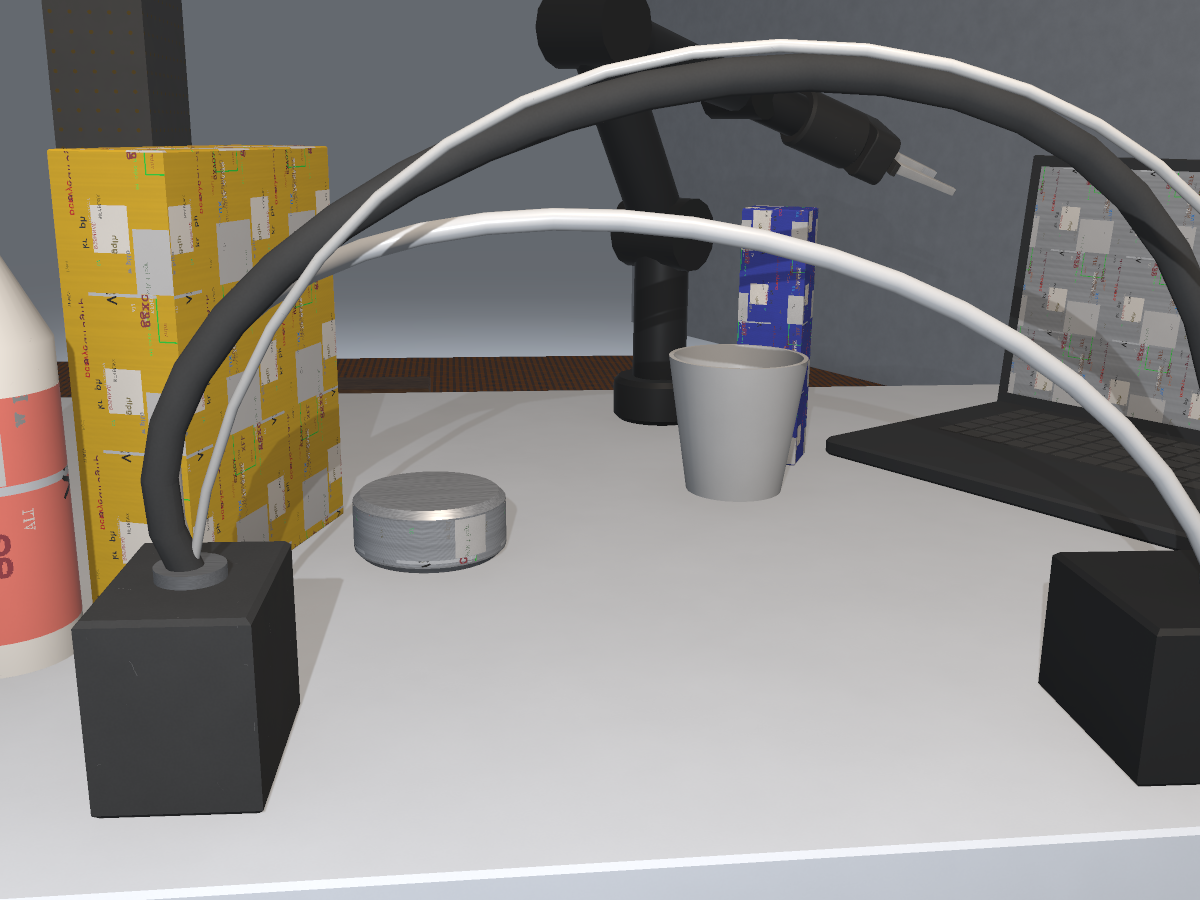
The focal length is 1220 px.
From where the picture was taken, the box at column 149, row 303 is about 56 centimetres away.
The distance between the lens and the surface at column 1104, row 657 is 47 centimetres.
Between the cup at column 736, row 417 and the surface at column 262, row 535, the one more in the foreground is the surface at column 262, row 535.
